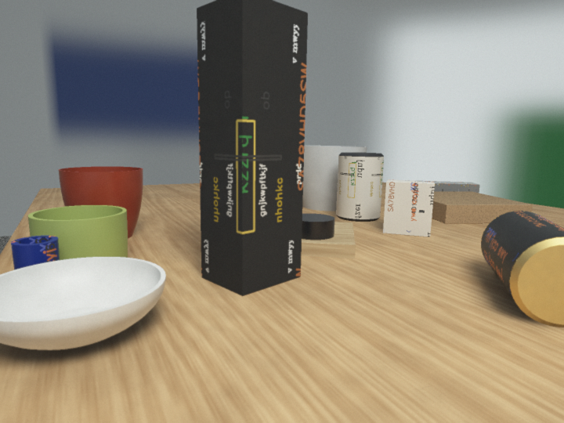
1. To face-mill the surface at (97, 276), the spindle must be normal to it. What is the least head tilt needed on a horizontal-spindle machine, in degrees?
36 deg.
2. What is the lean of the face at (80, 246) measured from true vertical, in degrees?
1 deg.
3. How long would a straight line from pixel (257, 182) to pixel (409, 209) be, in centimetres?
30.1 cm.
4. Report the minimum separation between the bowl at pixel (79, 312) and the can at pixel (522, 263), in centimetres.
24.5 cm.
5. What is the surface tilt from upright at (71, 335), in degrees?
31 deg.
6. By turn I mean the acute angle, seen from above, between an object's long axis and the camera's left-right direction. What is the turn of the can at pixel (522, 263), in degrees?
73 deg.
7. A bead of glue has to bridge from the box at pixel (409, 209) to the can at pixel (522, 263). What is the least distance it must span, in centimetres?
14.6 cm.
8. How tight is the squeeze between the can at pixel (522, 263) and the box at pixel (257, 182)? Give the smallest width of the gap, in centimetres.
16.6 cm.
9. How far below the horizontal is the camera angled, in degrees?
10 deg.
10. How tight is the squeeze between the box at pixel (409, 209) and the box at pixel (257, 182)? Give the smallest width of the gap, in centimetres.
22.4 cm.
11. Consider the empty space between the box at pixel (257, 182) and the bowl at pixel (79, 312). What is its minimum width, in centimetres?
6.1 cm.
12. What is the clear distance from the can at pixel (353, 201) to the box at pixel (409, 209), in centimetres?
5.5 cm.
